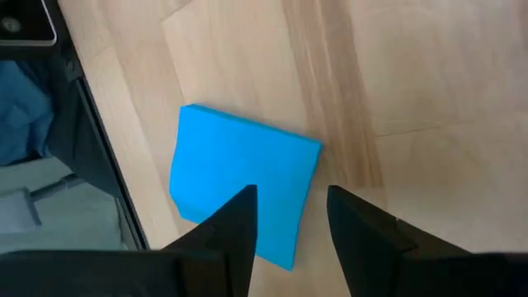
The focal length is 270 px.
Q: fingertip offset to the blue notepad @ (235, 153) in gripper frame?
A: Left 2.5 centimeters, then up 0.8 centimeters, then forward 2.6 centimeters
